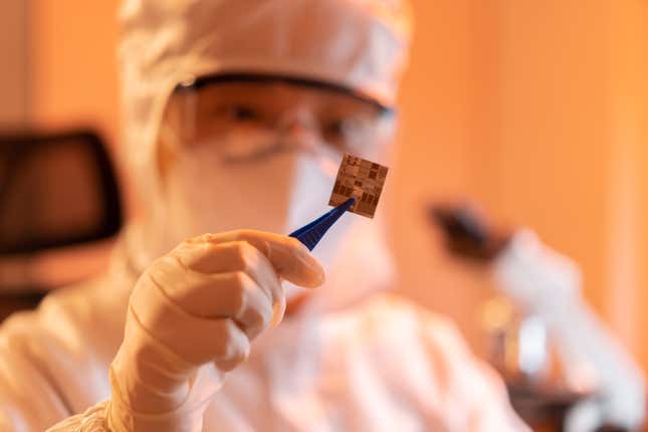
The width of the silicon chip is 1 inch.
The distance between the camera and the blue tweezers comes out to 22 inches.
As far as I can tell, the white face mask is 30 inches from the camera.
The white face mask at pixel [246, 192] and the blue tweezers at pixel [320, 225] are 8 inches apart.
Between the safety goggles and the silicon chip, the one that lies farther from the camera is the safety goggles.
